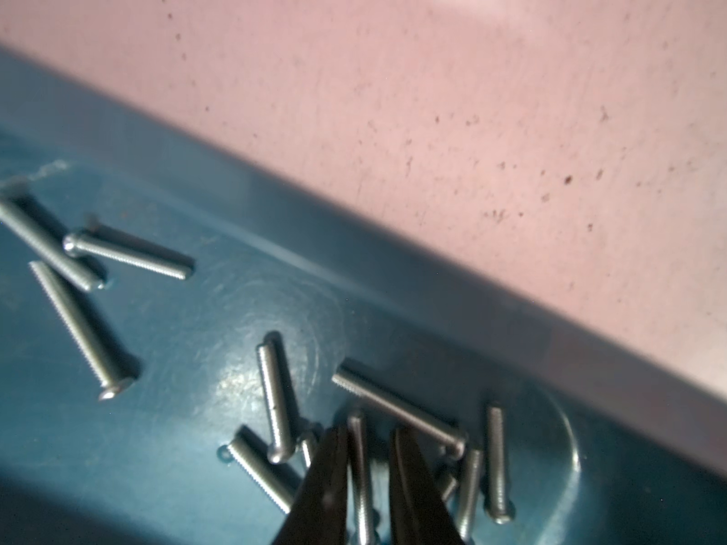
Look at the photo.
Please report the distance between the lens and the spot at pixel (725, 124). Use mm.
It's about 78 millimetres away.
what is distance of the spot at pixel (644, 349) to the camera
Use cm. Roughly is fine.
Looks like 9 centimetres.
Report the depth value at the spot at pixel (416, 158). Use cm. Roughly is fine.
Somewhere near 8 centimetres.
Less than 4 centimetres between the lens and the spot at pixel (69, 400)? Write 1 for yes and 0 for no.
0
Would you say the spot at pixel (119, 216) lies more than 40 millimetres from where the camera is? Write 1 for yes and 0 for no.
1
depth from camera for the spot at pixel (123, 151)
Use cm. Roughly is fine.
About 9 centimetres from the camera.
